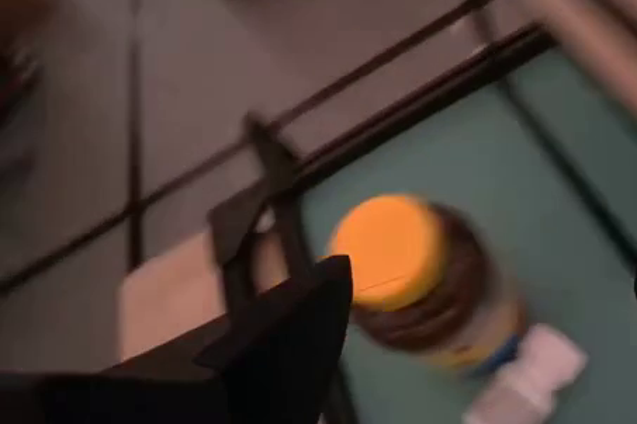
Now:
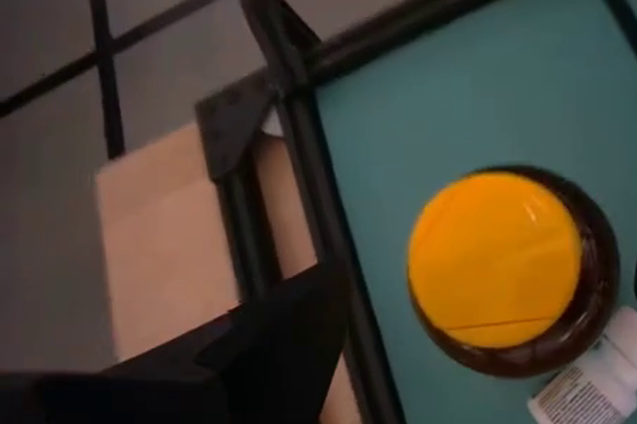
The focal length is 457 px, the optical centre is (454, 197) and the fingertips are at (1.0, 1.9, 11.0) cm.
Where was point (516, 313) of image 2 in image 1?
[399, 277]
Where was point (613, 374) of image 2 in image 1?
[530, 377]
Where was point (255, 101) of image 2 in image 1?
[250, 207]
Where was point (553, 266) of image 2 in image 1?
[421, 245]
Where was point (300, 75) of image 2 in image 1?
[285, 183]
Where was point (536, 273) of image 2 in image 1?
[411, 249]
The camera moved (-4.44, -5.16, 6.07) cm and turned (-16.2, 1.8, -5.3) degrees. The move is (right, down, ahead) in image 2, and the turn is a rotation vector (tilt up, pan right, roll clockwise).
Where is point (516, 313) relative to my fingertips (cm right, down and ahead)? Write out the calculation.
Same point in image 1: (399, 277)
Lens distortion: small
With the camera's turn undone = (399, 277) rotated by (16.2, -1.8, 5.3) degrees = (384, 141)
Shift in y = 141 - 313 = -172 px
Pixels from centre = 141 - 197 = -56 px
Depth = (focal length × move down - pixels from centre × move ahead) / shift = (457 × (-5.16) - (-56) × 6.07) / (-172) = (-2358.12 - (-339.92)) / (-172) = -2018.2 / (-172) = 11.7 cm
Right of the camera = (x - centre x) × depth / focal length = (516 - 454) × 11.7 / 457 = 1.6 cm
Down from the camera = (y - centre y) × depth / focal length = (313 - 197) × 11.7 / 457 = 3.0 cm
Offset = (right, down, depth) - fingertips = (1.6, 3.0, 11.7) - (1.0, 1.9, 11.0) = (0.6, 1.1, 0.7) cm
Between the fingers? maybe
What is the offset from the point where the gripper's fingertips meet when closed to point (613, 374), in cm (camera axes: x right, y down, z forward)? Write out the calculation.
Same point in image 1: (530, 377)
Lens distortion: small
With the camera's turn undone = (530, 377) rotated by (16.2, -1.8, 5.3) degrees = (501, 244)
Shift in y = 244 - 374 = -130 px
Pixels from centre = 244 - 197 = 47 px
Depth = (focal length × move down - pixels from centre × move ahead) / shift = (457 × (-5.16) - 47 × 6.07) / (-130) = (-2358.12 - 285.29) / (-130) = -2643.41 / (-130) = 20.3 cm
Right of the camera = (x - centre x) × depth / focal length = (613 - 454) × 20.3 / 457 = 7.1 cm
Down from the camera = (y - centre y) × depth / focal length = (374 - 197) × 20.3 / 457 = 7.9 cm
Offset = (right, down, depth) - fingertips = (7.1, 7.9, 20.3) - (1.0, 1.9, 11.0) = (6.1, 6.0, 9.3) cm
Between the fingers? no
